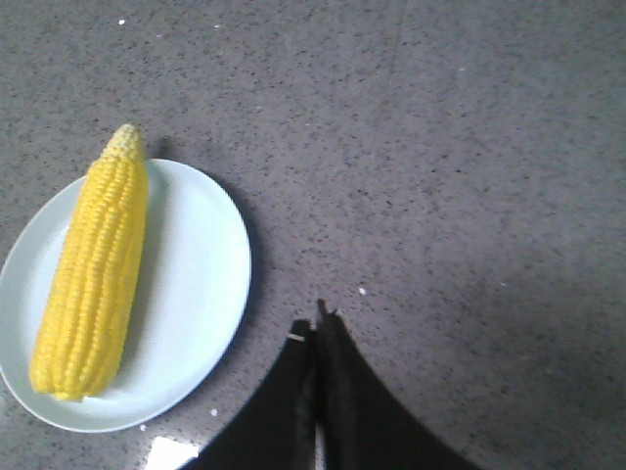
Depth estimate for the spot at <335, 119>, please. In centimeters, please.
Close to 35.5 centimeters.

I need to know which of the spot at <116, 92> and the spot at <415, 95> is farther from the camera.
The farther one is the spot at <116, 92>.

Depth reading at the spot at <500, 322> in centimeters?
28.3 centimeters, roughly.

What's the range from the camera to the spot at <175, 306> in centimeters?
Close to 32.5 centimeters.

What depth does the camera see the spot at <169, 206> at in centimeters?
The camera is 35.5 centimeters from the spot at <169, 206>.

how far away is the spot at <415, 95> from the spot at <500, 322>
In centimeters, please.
About 16.8 centimeters.

